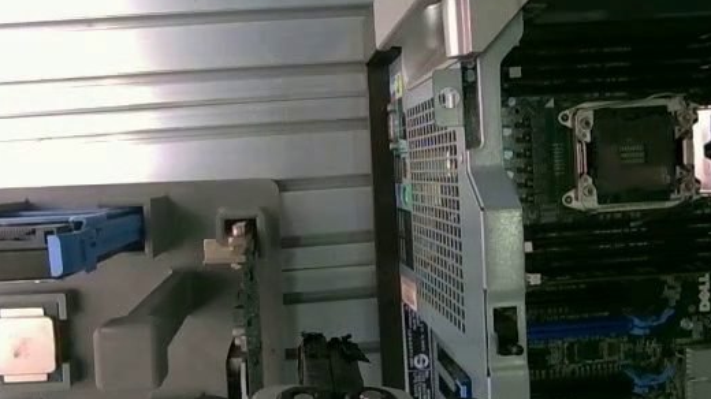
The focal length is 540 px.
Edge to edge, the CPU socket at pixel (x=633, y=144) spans 81 mm.
